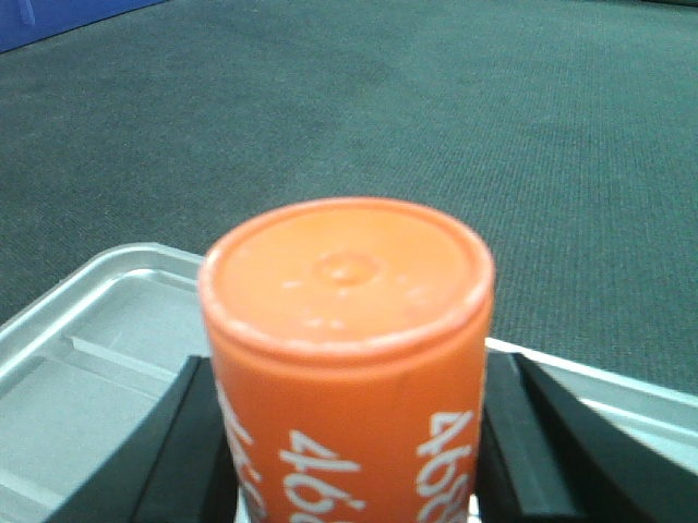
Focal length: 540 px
Guess how far point 165,357 is from the lens.
a: 17.2 centimetres b: 24.1 centimetres
=> a
Of point 169,461 and point 70,292, which one is farther from the camera?
a: point 70,292 b: point 169,461
=> a
Estimate the distance between the camera and point 60,112.
a: 69.7 centimetres b: 32.7 centimetres c: 47.7 centimetres d: 22.4 centimetres
=> b
Is the gap between the camera and point 67,318 smaller than 10 centimetres?
a: Yes b: No
=> b
how far away is point 233,474 from the camera in this shot
a: 8.2 centimetres b: 2.1 centimetres c: 4.1 centimetres d: 16.2 centimetres
=> a
For this image, determine the depth of point 84,274.
a: 19.2 centimetres b: 30.6 centimetres
=> a
